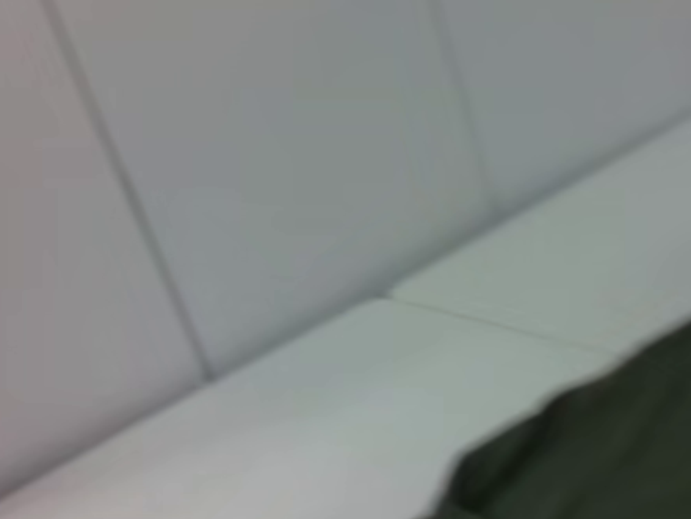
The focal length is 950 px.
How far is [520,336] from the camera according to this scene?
80.0 centimetres

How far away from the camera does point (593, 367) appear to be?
701 millimetres

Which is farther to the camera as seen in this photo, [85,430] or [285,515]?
[85,430]

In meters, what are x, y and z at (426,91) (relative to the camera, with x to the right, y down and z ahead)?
(0.092, -0.190, 1.072)

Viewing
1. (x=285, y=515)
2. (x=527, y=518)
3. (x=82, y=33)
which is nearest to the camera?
(x=527, y=518)

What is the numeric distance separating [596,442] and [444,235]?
0.547 meters

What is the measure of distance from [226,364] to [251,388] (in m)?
0.088

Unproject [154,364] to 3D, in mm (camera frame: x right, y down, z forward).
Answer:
(-193, 107, 978)

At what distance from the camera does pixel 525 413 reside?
0.675 metres

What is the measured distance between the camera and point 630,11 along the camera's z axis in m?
1.187

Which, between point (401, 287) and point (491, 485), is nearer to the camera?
point (491, 485)

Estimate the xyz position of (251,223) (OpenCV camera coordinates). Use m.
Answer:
(-0.098, -0.038, 1.001)

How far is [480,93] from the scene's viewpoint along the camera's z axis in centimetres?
110.6

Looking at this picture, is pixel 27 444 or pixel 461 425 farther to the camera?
pixel 27 444

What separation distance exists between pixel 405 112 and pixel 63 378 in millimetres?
457

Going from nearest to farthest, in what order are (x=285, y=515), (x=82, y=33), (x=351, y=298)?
1. (x=285, y=515)
2. (x=82, y=33)
3. (x=351, y=298)

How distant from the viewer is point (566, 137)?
1172 mm

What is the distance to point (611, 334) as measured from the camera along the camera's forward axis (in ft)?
2.427

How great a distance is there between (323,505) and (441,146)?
0.540 m

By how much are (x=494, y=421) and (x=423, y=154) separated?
46.6 cm

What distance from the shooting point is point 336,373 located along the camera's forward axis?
0.879 meters

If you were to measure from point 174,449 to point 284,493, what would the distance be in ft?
0.623

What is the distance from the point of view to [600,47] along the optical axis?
1174 mm
